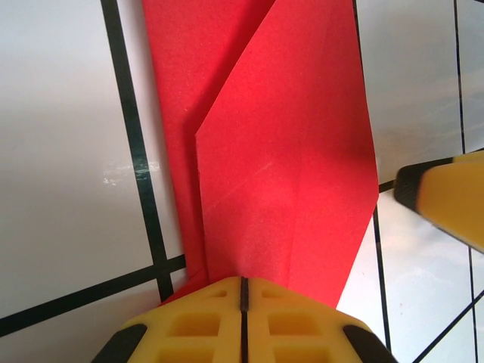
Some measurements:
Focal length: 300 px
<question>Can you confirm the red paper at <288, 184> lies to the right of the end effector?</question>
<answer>Yes.</answer>
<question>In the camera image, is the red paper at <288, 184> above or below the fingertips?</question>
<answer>Above.</answer>
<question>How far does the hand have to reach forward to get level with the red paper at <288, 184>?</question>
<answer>25 mm.</answer>
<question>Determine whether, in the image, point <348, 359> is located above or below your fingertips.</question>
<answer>Below.</answer>
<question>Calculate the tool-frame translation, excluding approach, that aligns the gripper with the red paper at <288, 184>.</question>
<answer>Right by 15 mm and up by 25 mm.</answer>
